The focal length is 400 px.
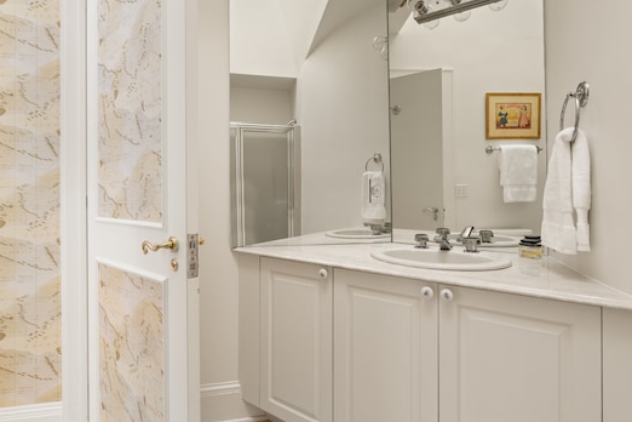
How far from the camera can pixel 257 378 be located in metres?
2.07

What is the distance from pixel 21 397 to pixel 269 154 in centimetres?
160

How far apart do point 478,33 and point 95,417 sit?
2.43 m

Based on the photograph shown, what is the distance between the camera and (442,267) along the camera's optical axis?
1.45 meters

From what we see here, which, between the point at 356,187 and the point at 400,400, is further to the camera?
the point at 356,187

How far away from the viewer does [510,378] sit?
1.24 m

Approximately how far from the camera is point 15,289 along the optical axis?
1.82m

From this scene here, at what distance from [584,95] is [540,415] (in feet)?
3.33

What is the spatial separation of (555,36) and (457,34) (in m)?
0.45

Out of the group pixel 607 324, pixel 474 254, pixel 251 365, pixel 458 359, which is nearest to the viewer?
pixel 607 324

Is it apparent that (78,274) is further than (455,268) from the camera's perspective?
Yes

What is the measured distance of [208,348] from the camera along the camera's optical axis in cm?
212

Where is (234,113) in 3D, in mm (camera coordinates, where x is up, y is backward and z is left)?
(511, -2095, 428)

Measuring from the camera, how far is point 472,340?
4.30ft

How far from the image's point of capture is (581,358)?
112 cm

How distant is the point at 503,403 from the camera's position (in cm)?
126

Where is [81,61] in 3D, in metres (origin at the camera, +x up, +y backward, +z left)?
(0.64, -1.71, 1.00)

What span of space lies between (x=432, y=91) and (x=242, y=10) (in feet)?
3.50

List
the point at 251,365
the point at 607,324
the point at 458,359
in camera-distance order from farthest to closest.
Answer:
the point at 251,365
the point at 458,359
the point at 607,324

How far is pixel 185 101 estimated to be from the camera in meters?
1.17

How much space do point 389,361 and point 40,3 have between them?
217 cm

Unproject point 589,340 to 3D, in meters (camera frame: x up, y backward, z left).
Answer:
(-0.35, -1.10, -0.75)

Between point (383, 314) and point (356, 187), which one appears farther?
point (356, 187)
